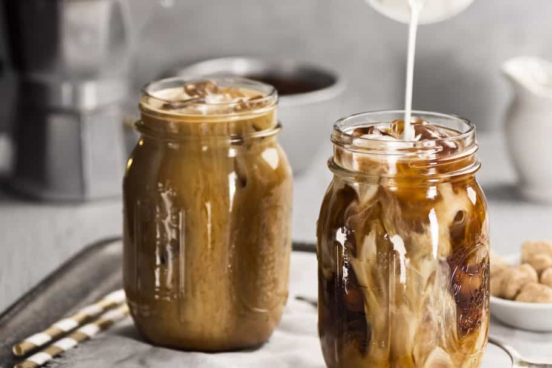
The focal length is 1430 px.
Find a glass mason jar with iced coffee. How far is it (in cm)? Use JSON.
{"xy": [404, 259], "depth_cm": 64.0}
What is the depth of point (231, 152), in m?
0.703
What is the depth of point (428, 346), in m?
0.647
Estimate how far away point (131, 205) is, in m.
0.717
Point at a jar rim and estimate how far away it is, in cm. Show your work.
Pixel: (390, 146)
Endpoints: (331, 134), (474, 129)
Apparent span = sqrt((474 - 331)^2 + (134 - 129)^2) = 143 px
Actual span ≈ 6.5 cm
Depth = focal length * actual span / apparent span = 1430 * 6.5 / 143 = 65.0 cm
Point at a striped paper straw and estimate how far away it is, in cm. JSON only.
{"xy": [72, 339], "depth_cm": 73.2}
